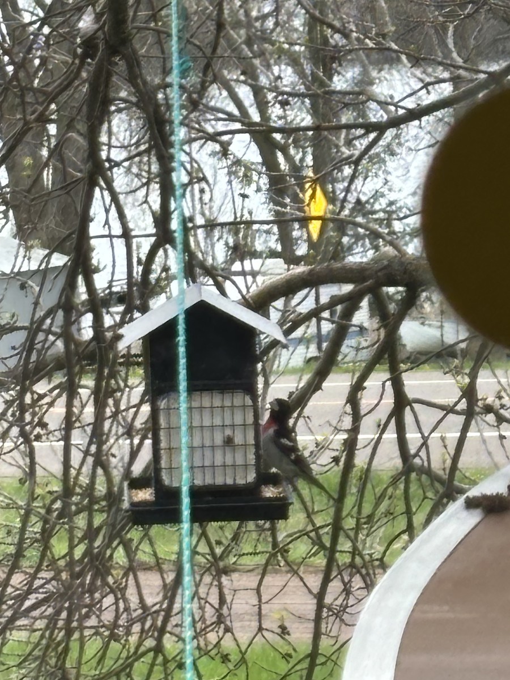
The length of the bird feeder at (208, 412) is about 0.32 meters.
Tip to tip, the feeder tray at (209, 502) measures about 0.21 meters.
